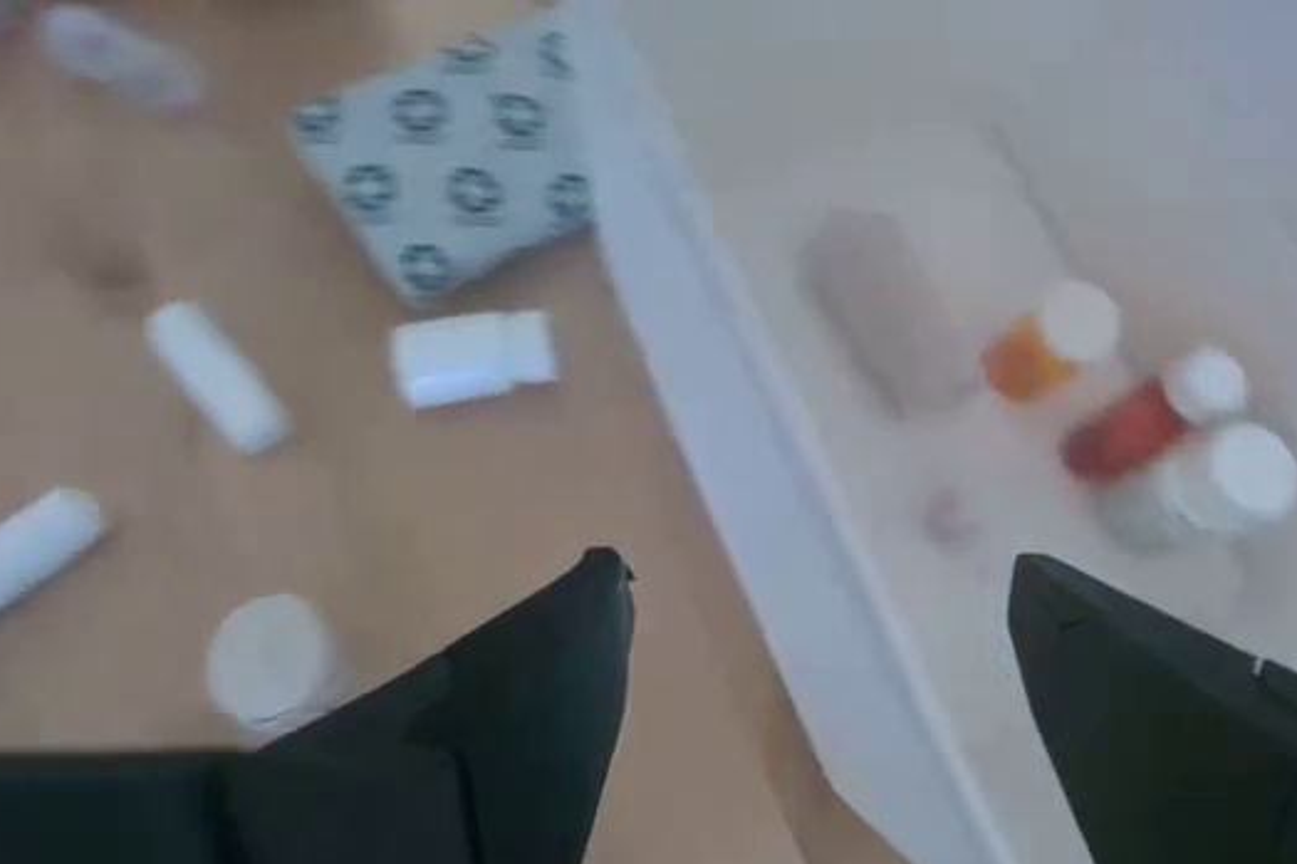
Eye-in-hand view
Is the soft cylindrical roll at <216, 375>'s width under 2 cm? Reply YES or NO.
NO
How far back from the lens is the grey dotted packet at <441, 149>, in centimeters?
39.5 cm
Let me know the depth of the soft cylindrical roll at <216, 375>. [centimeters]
36.9 cm
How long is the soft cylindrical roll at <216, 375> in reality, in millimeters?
82 mm
